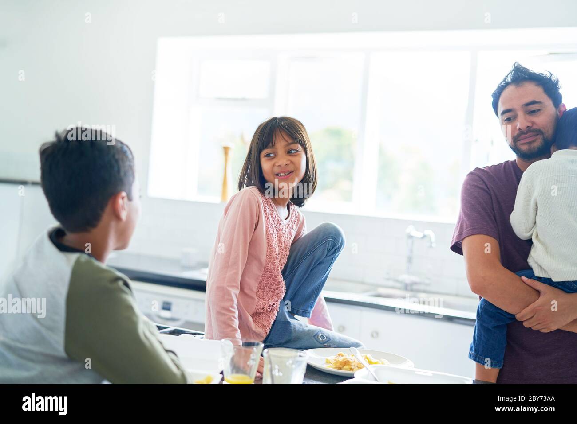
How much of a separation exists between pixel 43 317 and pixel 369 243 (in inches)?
96.2

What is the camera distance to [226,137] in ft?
12.4

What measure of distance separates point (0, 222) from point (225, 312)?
113 inches

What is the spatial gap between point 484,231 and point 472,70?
1.87 metres

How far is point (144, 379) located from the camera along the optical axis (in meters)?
0.81

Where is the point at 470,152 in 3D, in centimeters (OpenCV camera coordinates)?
(104, -34, 302)

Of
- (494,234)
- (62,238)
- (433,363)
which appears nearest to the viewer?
(62,238)

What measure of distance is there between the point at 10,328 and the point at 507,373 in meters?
1.25

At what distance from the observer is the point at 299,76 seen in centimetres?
353

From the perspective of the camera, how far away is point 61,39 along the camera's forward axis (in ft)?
12.7

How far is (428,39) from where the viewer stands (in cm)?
303

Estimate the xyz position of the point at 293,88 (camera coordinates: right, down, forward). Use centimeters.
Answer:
(3, -83, 356)

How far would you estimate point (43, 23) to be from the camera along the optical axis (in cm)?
391

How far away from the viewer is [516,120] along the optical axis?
158cm

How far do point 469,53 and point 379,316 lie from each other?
65.8 inches

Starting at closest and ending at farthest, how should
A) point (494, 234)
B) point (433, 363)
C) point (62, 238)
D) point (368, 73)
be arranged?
point (62, 238)
point (494, 234)
point (433, 363)
point (368, 73)

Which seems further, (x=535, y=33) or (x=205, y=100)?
(x=205, y=100)

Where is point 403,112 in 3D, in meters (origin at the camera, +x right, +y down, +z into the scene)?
(0.71, -0.61, 3.27)

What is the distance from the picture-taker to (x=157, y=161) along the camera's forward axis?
12.0ft

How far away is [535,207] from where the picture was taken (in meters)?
1.44

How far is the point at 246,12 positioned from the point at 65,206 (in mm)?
2665

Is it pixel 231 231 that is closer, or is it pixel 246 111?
pixel 231 231

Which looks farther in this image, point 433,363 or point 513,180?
point 433,363
